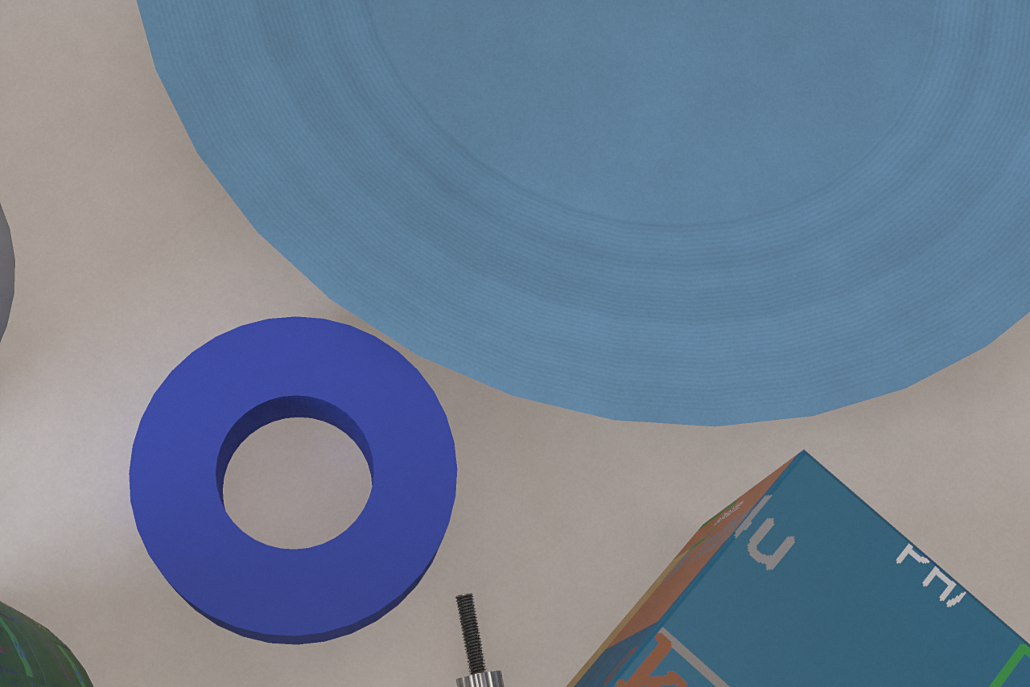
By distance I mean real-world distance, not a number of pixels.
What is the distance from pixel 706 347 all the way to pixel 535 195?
0.178ft

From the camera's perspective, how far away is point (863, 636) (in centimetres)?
24.7

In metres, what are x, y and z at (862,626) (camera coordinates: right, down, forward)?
(0.058, 0.047, 0.247)

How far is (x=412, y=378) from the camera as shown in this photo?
0.311 metres

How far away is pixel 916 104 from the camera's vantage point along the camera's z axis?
0.359 metres

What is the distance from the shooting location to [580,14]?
35.7 cm

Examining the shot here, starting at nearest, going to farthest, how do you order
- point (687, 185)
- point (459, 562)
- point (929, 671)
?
point (929, 671) < point (459, 562) < point (687, 185)

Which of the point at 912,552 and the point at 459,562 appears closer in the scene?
the point at 912,552

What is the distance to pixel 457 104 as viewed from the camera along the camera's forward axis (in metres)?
0.347

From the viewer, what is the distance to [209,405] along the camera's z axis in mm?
304

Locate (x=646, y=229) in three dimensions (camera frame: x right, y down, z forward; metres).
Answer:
(0.030, -0.026, 0.342)

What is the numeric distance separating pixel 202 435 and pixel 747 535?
0.383ft

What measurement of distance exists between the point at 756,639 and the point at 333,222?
13.3 centimetres

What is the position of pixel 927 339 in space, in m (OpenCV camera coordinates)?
(0.090, -0.001, 0.325)

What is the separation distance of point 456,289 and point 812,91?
10.5 cm

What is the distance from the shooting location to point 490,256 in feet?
1.079

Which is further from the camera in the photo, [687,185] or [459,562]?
[687,185]

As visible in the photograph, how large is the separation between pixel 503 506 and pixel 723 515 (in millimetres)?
52

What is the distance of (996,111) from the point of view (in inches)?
13.97

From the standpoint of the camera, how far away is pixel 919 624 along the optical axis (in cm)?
24.8

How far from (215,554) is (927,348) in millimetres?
158

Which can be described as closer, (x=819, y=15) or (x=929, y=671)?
(x=929, y=671)

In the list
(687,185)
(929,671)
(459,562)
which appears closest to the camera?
(929,671)
